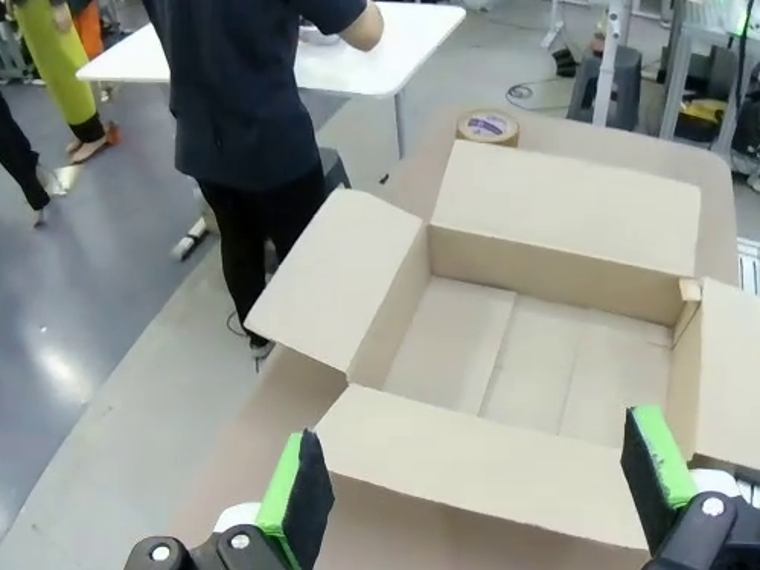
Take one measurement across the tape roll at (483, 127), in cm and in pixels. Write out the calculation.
Real size ~ 10.6 cm
Opposite edges: (459, 122), (518, 131)
Size in the image = sqrt((518 - 459)**2 + (131 - 122)**2) = 60 px
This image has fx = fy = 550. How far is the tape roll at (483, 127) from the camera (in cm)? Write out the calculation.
Depth = focal length * real size / size in the image = 550 * 10.6 / 60 = 97.2 cm
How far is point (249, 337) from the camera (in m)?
1.79
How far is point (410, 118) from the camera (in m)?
2.74
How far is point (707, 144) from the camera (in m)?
2.35
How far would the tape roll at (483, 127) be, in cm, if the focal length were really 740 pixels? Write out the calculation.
Depth = focal length * real size / size in the image = 740 * 10.6 / 60 = 130.7 cm
